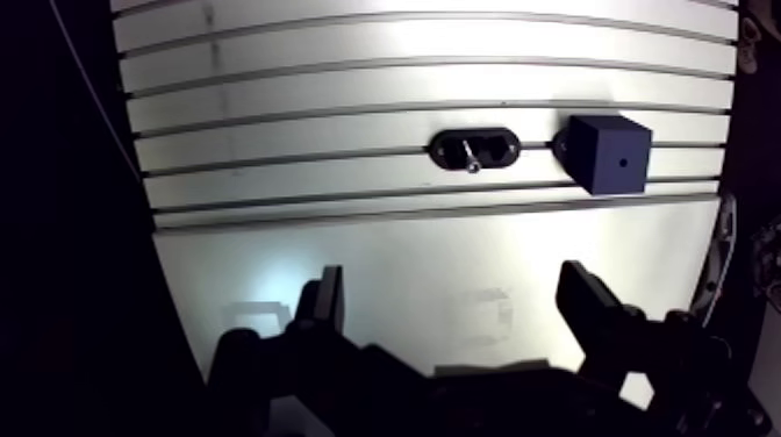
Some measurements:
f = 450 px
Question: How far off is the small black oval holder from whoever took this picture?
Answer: It's about 47.1cm away.

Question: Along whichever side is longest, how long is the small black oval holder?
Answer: Probably 10.8cm.

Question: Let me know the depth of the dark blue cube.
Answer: About 42.4cm from the camera.

